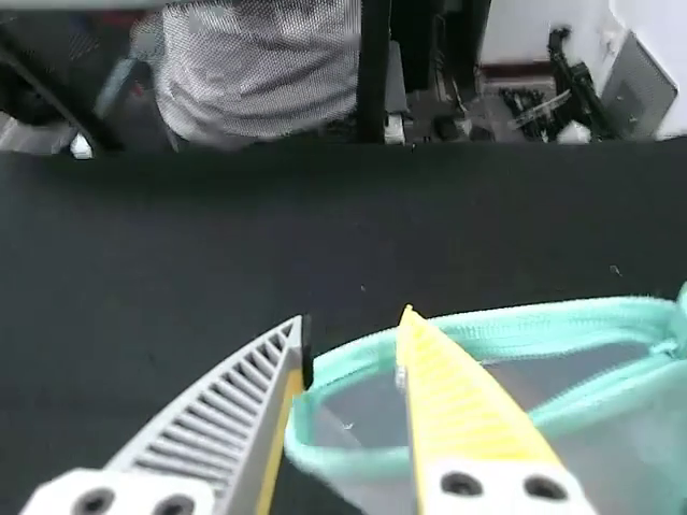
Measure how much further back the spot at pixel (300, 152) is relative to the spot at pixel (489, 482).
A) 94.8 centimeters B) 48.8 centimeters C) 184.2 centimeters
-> B)
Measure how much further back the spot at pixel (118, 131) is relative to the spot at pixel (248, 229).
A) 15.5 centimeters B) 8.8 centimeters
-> A)
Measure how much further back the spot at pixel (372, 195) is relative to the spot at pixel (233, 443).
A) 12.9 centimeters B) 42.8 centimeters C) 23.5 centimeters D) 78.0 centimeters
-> B)
